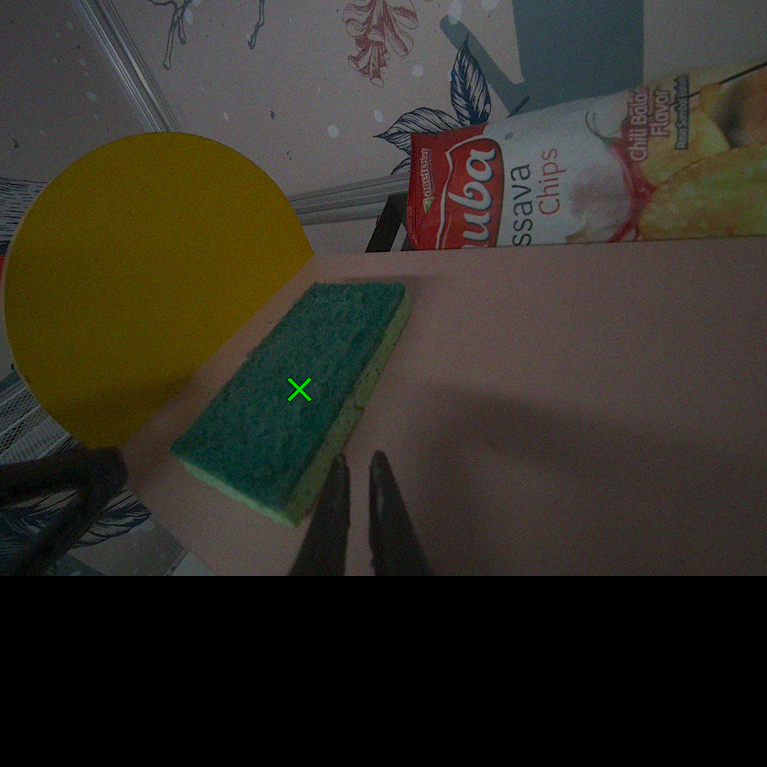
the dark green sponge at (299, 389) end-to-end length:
4.4 inches
